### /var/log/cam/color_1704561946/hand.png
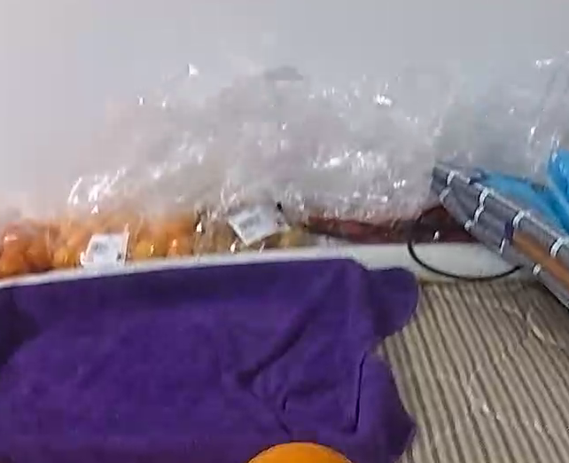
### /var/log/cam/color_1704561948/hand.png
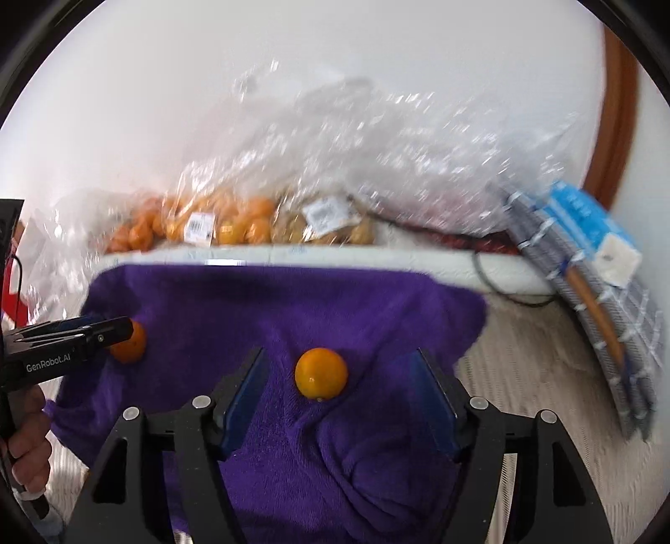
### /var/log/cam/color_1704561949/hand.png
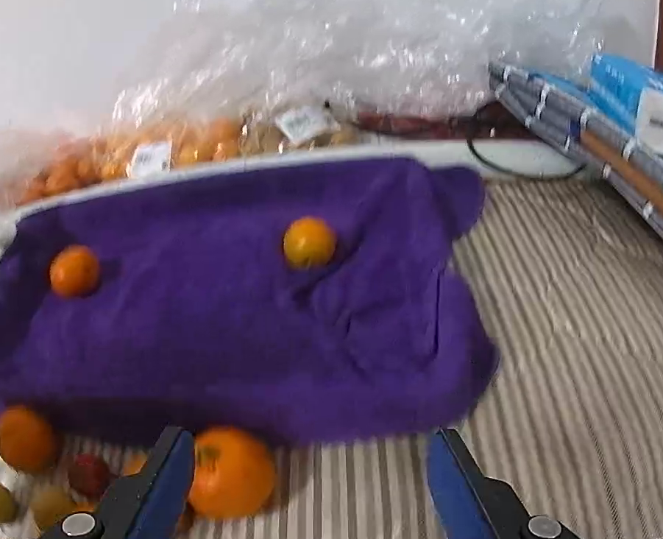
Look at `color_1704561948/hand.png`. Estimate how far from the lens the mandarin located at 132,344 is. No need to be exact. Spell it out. Seven inches
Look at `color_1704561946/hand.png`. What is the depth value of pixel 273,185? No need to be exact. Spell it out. Twenty-one inches
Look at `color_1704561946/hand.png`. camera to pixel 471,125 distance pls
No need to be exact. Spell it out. Twenty-two inches
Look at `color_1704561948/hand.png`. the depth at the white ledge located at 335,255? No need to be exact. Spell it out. Nine inches
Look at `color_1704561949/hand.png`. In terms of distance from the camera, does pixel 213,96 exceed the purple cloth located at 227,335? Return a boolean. True
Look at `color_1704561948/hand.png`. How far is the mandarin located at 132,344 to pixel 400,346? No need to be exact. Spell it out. Nine inches
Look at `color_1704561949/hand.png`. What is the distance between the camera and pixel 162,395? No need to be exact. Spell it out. Eight inches
